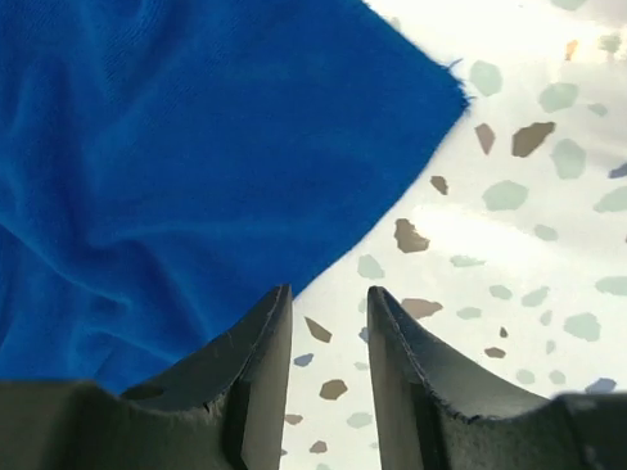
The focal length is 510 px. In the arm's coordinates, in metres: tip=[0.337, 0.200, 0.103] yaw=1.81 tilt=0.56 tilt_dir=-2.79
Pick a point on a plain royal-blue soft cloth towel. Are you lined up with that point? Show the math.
Plain royal-blue soft cloth towel: at (163, 120)
Spot straight below the gripper: (344, 215)
Offset right in the image ≈ -0.080 m
Offset up in the image ≈ 0.044 m
Image right, in the arm's axes = (cos(yaw), sin(yaw)) = (cos(1.81), sin(1.81)) = (-0.237, 0.972)
Image up, in the arm's axes = (-sin(yaw), cos(yaw)) = (-0.972, -0.237)
Move = offset right * image right + offset up * image up = -0.080 * (-0.237, 0.972) + 0.044 * (-0.972, -0.237) = (-0.024, -0.088) m
Target = tip + move = (0.337, 0.200) + (-0.024, -0.088) = (0.313, 0.112) m
Length of the move = sqrt((-0.024)^2 + (-0.088)^2) = 0.091 m
Lined up (within 0.02 m)? 0.091 >= 0.02, so no
